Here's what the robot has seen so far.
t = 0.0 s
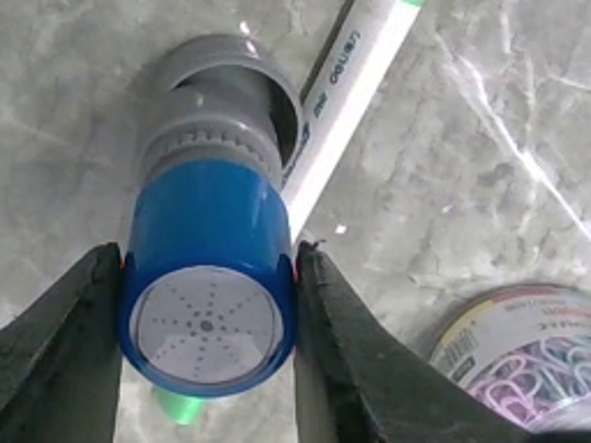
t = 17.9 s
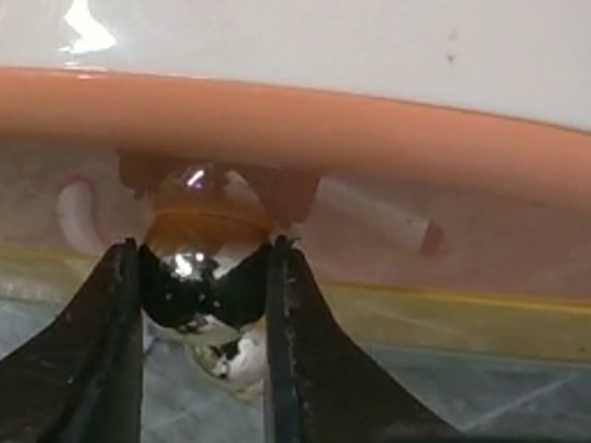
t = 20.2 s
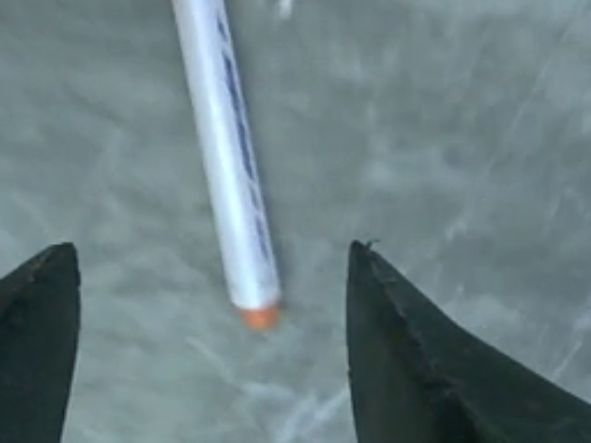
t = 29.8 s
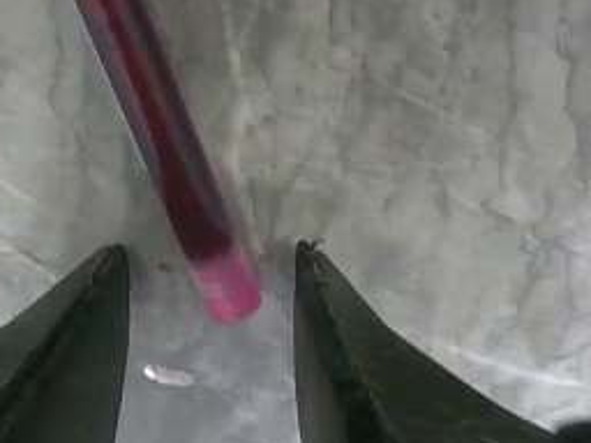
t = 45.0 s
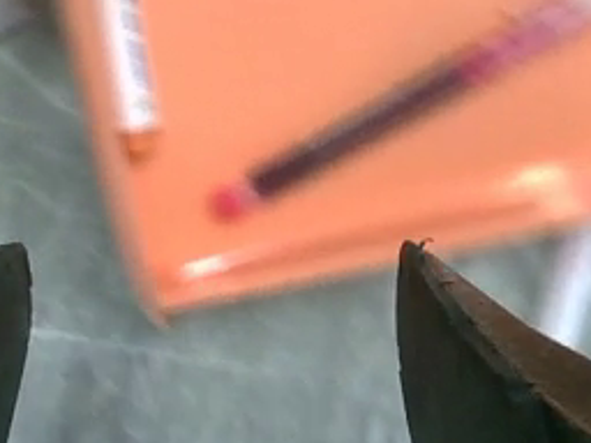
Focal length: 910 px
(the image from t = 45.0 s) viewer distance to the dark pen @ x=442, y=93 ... 26.5 cm
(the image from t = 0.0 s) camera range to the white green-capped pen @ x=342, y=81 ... 19.8 cm
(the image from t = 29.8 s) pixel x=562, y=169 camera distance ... 15.5 cm
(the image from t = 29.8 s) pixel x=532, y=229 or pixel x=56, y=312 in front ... Pixel x=56, y=312
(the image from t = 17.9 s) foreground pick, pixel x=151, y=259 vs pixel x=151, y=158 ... Pixel x=151, y=158
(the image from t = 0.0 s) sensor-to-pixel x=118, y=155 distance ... 20.2 cm
